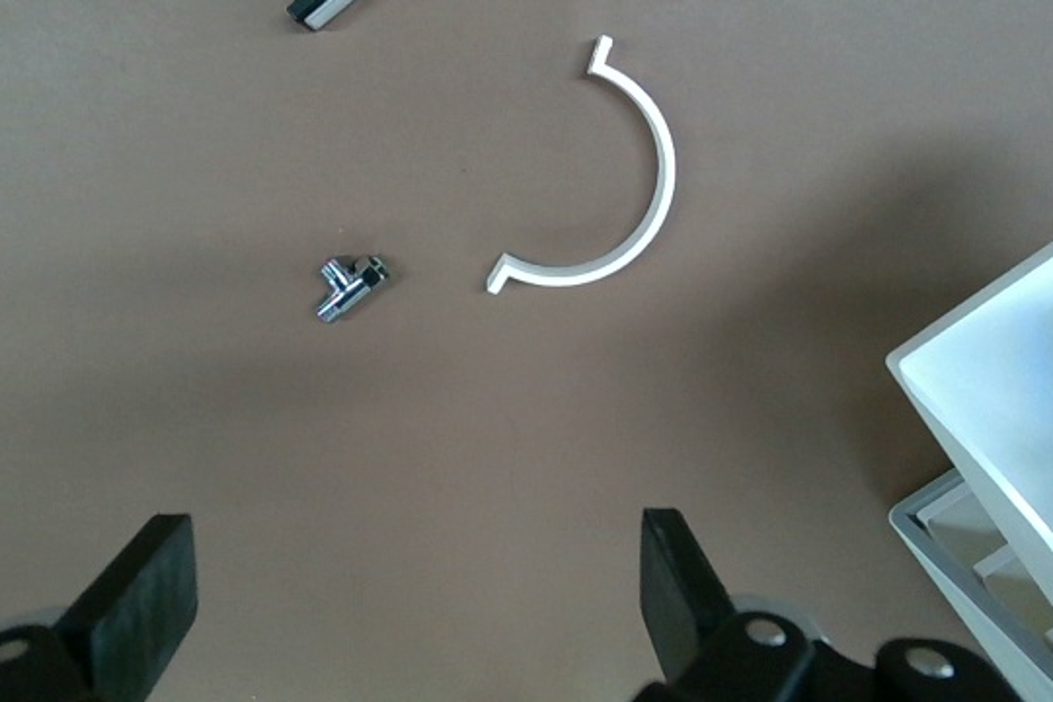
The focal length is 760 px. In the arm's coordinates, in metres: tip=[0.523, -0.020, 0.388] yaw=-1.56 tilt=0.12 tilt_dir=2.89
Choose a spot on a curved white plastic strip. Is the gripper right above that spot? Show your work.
Curved white plastic strip: pixel (509, 268)
Going straight down, the gripper lands at: (472, 218)
Gap right in the image ≈ 0.026 m
Gap up in the image ≈ -0.033 m
Image right, in the arm's axes = (cos(yaw), sin(yaw)) = (cos(-1.56), sin(-1.56)) = (0.011, -1.000)
Image up, in the arm's axes = (-sin(yaw), cos(yaw)) = (1.000, 0.011)
Move = gap right * image right + gap up * image up = 0.026 * (0.011, -1.000) + (-0.033) * (1.000, 0.011) = (-0.033, -0.026) m
Target = tip + move = (0.523, -0.020) + (-0.033, -0.026) = (0.490, -0.046) m
Length of the move = sqrt((-0.033)^2 + (-0.026)^2) = 0.042 m
Lined up (within 0.02 m)? 0.042 >= 0.02, so no
